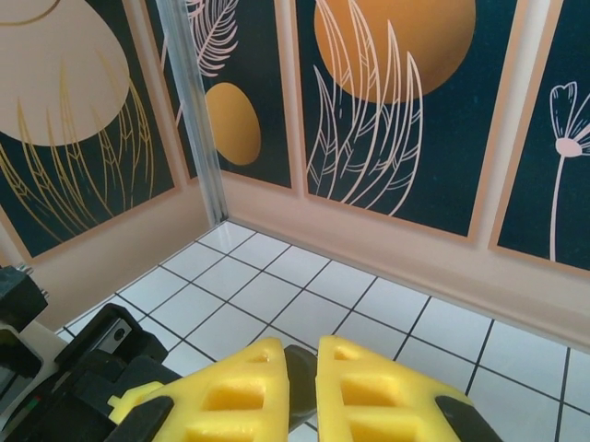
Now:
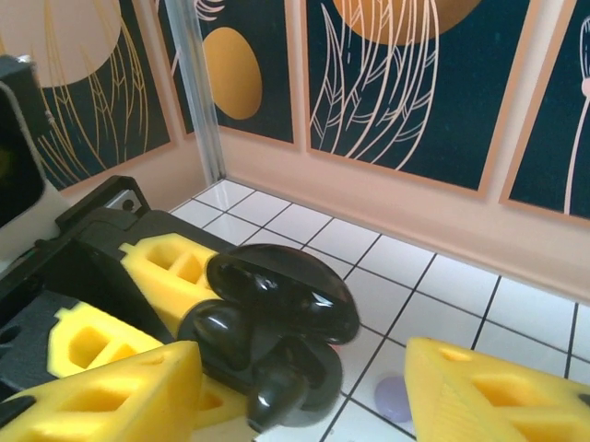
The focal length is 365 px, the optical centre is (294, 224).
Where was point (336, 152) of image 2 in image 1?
[331, 197]
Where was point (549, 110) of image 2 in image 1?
[528, 165]
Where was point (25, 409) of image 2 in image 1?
on the gripper
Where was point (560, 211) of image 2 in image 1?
[547, 258]
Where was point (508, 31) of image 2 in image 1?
[485, 95]
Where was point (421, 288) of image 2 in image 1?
[416, 333]
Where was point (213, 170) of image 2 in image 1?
[216, 211]
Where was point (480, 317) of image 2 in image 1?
[473, 362]
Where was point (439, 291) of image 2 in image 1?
[433, 336]
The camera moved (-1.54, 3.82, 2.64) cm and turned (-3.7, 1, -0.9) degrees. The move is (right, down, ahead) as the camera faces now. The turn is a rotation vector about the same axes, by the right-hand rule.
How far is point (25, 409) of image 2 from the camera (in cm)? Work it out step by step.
In image 1: it moves with the camera, so can't triangulate
Estimated depth ~ 6.1 cm
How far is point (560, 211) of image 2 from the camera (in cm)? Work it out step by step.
In image 1: (547, 258)
Lens distortion: small
Corrected for the turn = (547, 258) rotated by (3.7, -1, 0.9) degrees = (536, 238)
Shift in y = 238 - 211 = 27 px
Pixels from centre = 238 - 224 = 14 px
Depth = (focal length * move down - pixels from centre * move ahead) / shift = (365 * 3.82 - 14 * 2.64) / 27 = (1394.3 - 36.96) / 27 = 1357.34 / 27 = 50.3 cm
